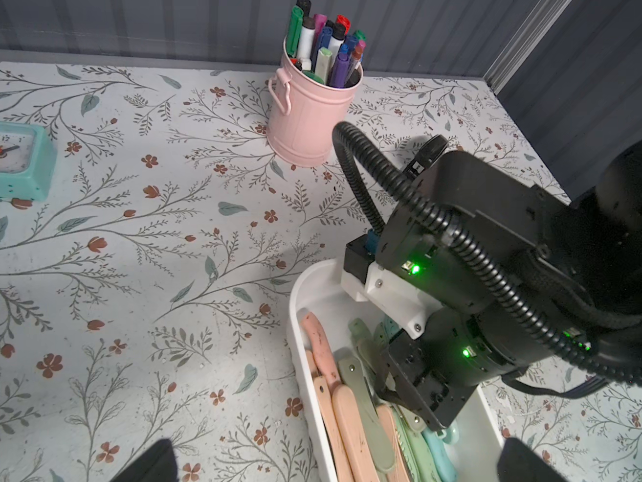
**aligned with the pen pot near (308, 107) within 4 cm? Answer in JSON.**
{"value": false}

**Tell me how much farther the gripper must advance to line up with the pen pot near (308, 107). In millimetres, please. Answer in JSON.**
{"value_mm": 343}

